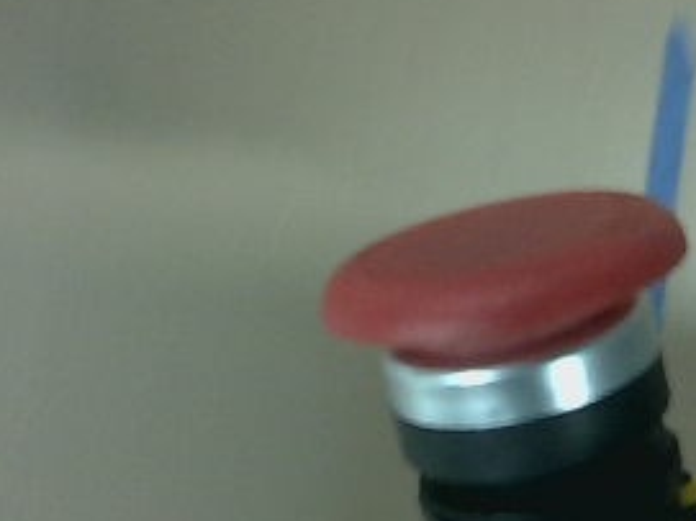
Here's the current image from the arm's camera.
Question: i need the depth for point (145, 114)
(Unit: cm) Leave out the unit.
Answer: 35.3

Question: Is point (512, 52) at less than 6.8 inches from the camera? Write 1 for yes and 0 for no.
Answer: 0

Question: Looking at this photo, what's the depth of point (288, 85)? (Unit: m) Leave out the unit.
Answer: 0.352

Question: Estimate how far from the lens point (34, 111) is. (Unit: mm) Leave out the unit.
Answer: 353

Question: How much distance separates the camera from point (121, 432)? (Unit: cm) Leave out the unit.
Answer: 35.6

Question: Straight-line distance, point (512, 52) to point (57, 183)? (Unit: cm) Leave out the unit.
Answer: 13.7

